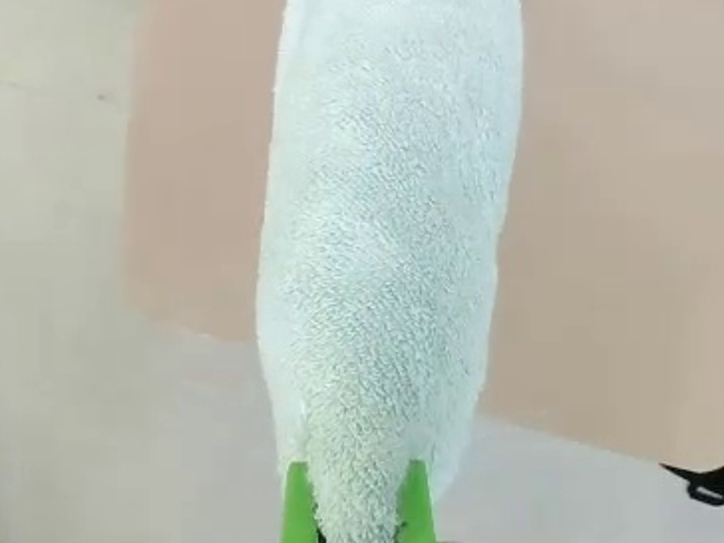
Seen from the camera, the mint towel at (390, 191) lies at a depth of 16 cm.
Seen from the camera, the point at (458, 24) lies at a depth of 19 cm.
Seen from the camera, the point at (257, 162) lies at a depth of 58 cm.
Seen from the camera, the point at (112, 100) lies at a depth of 152 cm.
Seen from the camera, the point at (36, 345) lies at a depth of 180 cm.
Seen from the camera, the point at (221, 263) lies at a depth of 62 cm.
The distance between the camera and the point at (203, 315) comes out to 64 cm.
